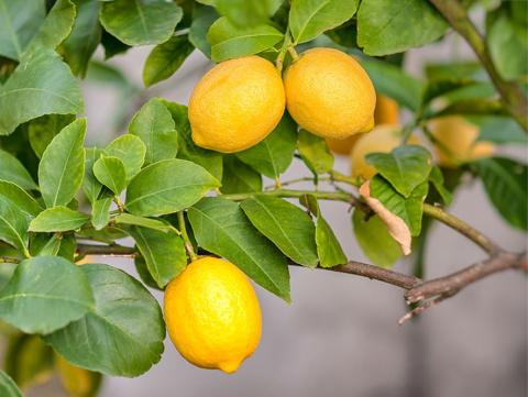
Q: Tell me how far into the scene the leaf seen at column 113, row 327 sits, measured from the camera. [cm] A rough figure will do.
A: 86
Q: For this image, determine the depth of the ripe lemon seen at column 212, row 315. [cm] A rough figure will do.
A: 87
Q: Depth reading at the surface at column 385, row 175 (cm)? A rough figure will do.
A: 97
Q: Tell me the distance from the camera to the surface at column 320, row 58. [cm] A rough figure will do.
A: 89
Q: Where along the depth axis is the surface at column 212, row 271, counting from the camera (cm)? A rough figure will do.
A: 88
